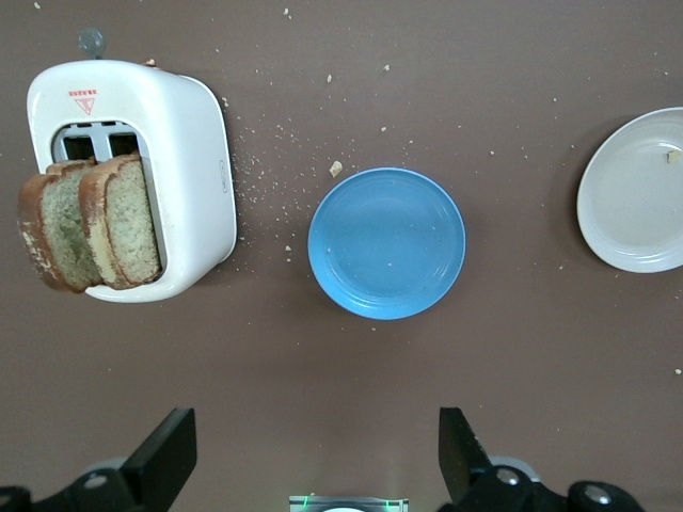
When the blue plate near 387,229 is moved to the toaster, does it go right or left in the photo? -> left
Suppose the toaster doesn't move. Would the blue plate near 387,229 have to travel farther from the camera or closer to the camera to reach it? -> closer
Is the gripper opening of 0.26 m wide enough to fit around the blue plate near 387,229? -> yep
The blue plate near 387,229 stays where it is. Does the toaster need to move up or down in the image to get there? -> down
